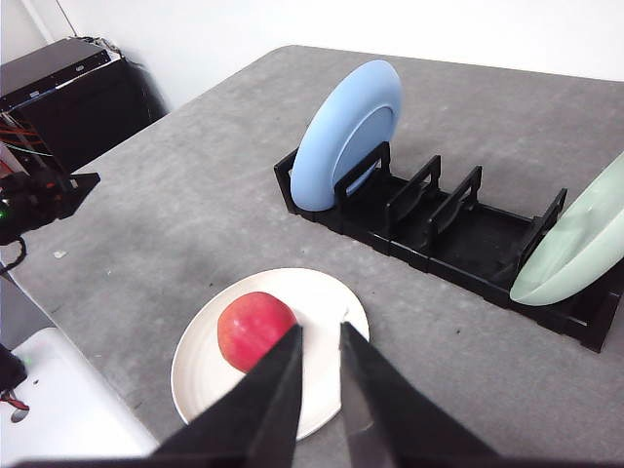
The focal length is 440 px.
- Pixel (x=94, y=82) to pixel (x=312, y=380), how far in metres?
- 1.63 meters.
- In the actual world, pixel (x=77, y=247) is how far from pixel (x=39, y=292) in metres?
- 0.09 meters.
- Camera-to-pixel (x=506, y=380) range in metres?
- 0.39 meters.
- quick check: pixel (x=94, y=82) or pixel (x=317, y=136) closer to cam?
- Pixel (x=317, y=136).
- Let me know whether pixel (x=536, y=197) is farther from the camera than 0.27 meters. (Y/N)
- Y.
- Camera-to-pixel (x=39, y=292) range in metres?
- 0.61 meters.
- Which is the more distant of pixel (x=312, y=380) and pixel (x=77, y=247)?
- Pixel (x=77, y=247).
- What's the length of the vector from pixel (x=536, y=197) to pixel (x=506, y=380) in metres?
- 0.25 meters.
